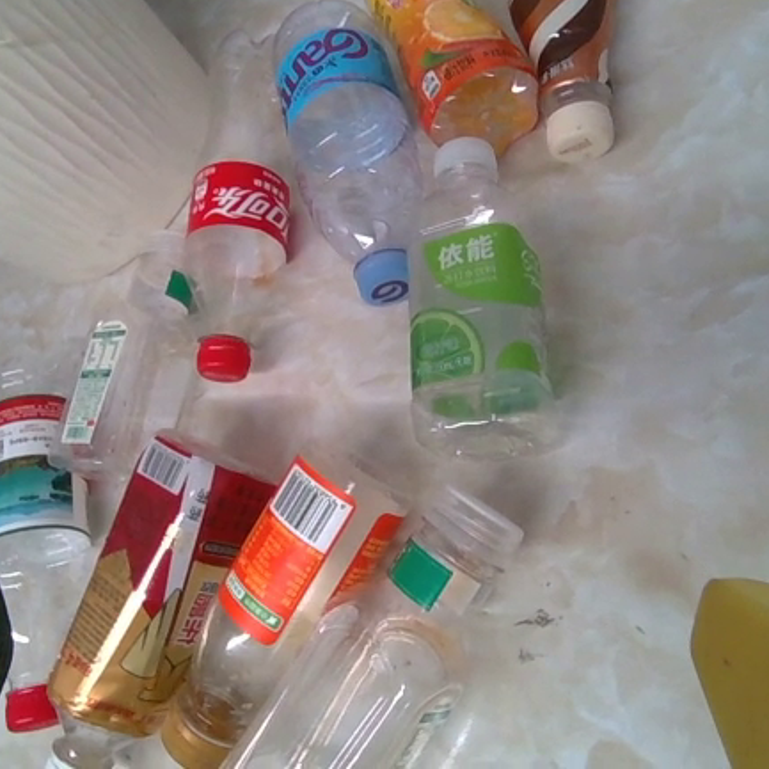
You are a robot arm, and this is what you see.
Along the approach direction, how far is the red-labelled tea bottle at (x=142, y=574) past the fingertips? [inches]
7.2 in
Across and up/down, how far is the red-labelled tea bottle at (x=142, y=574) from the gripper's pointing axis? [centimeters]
9.7 cm left / 16.7 cm down
